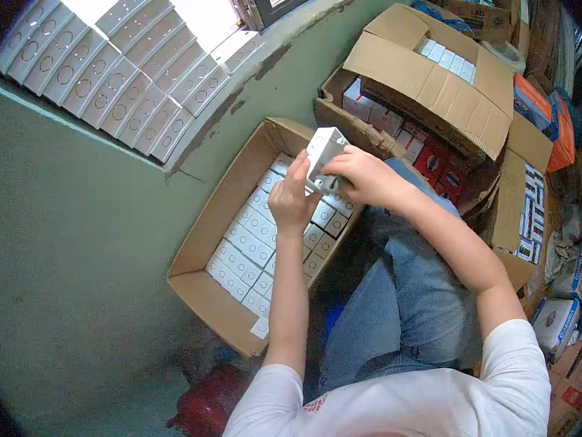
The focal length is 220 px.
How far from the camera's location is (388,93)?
0.668 metres

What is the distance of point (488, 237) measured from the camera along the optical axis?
0.583m

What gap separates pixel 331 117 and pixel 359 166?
0.438 metres

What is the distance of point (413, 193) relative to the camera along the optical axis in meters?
0.285

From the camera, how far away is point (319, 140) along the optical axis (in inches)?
14.15

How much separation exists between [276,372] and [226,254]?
1.484 ft

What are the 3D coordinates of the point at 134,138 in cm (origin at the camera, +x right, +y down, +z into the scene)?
(-25.3, -13.1, 28.0)

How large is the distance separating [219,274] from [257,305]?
155mm

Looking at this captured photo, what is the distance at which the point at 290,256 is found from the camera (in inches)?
15.93

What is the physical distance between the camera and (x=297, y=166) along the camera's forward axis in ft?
1.152

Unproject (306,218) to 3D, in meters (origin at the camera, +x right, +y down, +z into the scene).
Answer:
(0.028, 0.000, 0.400)

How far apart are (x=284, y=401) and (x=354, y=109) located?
914 millimetres

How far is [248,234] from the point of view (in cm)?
66.5

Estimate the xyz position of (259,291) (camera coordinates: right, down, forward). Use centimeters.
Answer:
(-9.3, 21.6, 63.9)

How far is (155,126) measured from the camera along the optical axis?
30.7 cm

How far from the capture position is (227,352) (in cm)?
45.0
